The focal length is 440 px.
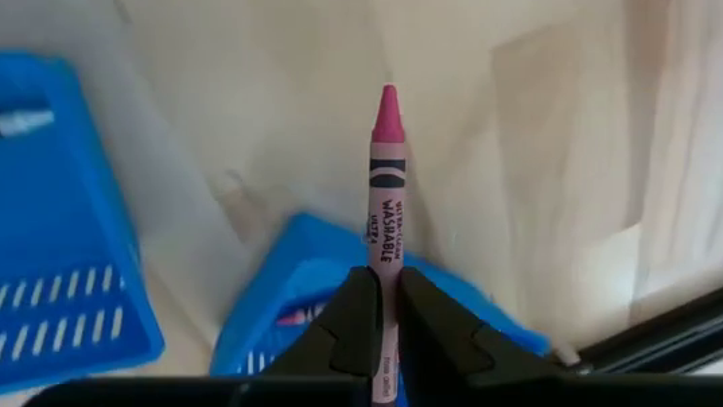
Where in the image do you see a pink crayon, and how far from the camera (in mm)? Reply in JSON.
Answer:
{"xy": [385, 166], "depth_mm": 99}

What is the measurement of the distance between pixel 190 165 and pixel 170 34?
0.170ft

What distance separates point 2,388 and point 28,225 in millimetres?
63

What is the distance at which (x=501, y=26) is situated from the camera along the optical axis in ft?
0.625

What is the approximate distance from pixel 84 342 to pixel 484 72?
7.78 inches

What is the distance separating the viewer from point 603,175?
253 mm

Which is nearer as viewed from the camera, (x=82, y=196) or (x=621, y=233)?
(x=82, y=196)

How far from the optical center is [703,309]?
0.353m

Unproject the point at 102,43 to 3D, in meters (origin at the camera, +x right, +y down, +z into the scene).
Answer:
(-0.092, -0.056, 0.152)

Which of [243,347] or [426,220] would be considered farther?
[426,220]

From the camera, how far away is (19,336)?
0.523ft

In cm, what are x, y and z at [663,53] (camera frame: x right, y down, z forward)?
(15.1, -7.5, 22.2)

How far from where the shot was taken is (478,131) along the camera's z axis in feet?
0.702

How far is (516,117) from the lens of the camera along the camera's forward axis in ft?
0.709

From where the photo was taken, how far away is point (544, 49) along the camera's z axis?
0.661 ft

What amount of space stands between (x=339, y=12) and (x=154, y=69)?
7.3 centimetres

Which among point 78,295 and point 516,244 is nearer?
point 78,295

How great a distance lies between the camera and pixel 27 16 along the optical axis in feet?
0.465
